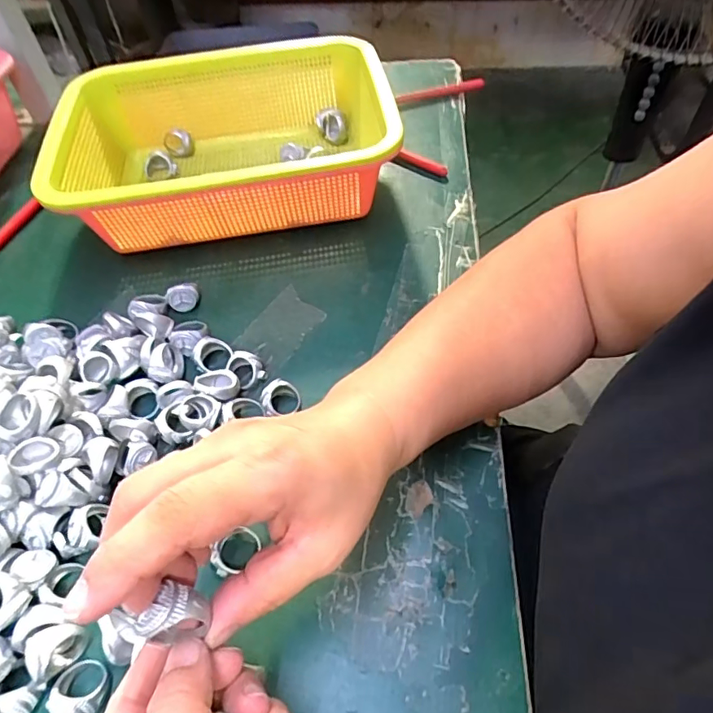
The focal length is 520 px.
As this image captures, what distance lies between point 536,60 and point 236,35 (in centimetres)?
136.5

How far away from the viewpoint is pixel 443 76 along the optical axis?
1.822 ft

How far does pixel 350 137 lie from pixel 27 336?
1.033ft

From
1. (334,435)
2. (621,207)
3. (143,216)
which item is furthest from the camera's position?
(143,216)

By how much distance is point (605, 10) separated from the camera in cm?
62.2

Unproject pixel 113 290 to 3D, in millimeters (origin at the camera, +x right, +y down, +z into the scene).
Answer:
(-190, -51, 404)

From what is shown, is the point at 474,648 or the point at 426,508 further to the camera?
the point at 426,508

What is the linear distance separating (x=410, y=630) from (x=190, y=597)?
0.383 ft

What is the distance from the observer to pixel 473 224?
425 millimetres

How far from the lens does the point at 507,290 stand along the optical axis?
0.973ft

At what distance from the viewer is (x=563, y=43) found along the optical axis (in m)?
2.316

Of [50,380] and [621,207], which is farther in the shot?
[50,380]

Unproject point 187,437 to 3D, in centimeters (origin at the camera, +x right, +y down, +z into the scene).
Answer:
(-10.3, 4.9, 31.5)

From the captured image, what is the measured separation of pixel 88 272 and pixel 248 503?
329 millimetres

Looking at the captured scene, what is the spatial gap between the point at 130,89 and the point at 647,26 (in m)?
0.564

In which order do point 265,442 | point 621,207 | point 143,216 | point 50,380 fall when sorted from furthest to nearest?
1. point 143,216
2. point 50,380
3. point 621,207
4. point 265,442

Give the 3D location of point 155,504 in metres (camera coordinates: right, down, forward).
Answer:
(-0.064, 0.047, 0.163)

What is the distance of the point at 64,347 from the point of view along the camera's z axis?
0.341m

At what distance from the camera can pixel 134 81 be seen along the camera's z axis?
45.8 centimetres

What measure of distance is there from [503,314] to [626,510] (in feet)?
0.424

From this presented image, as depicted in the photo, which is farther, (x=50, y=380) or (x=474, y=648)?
(x=50, y=380)

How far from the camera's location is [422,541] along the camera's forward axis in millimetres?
275

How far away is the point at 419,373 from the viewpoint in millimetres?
253
